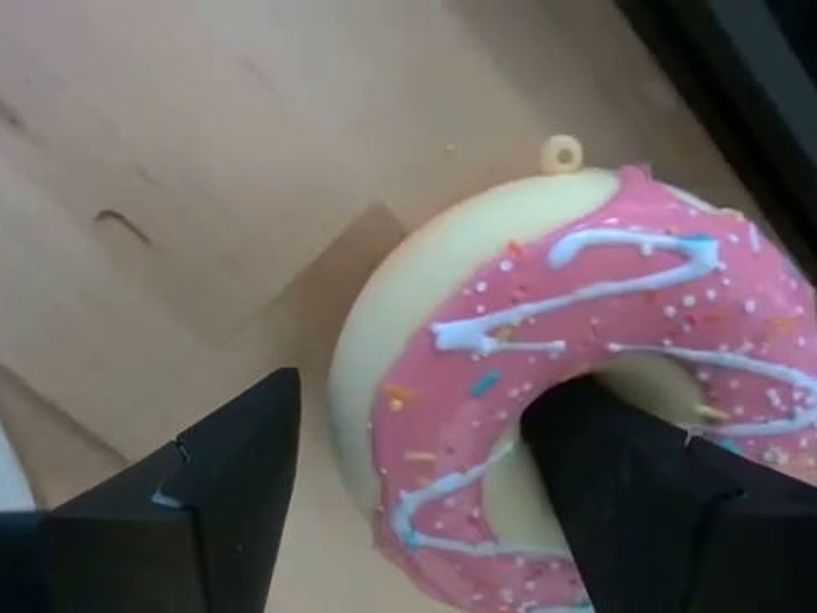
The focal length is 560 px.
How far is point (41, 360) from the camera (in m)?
0.111
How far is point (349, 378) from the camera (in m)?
0.089
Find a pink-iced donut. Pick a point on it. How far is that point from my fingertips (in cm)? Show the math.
Where the fingertips would meet: pixel (426, 401), depth ≈ 10.9 cm
Pink-iced donut: pixel (598, 343), depth ≈ 7.8 cm
Ahead = object depth − fingertip depth = 7.8 − 10.9 = -3.1 cm
Right of the fingertips ≈ 2.1 cm
Down from the fingertips ≈ -1.3 cm
Distance = √(ahead² + right² + down²) = √((-3.1)² + 2.1² + (-1.3)²) = 4.0 cm
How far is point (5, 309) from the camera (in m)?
0.108
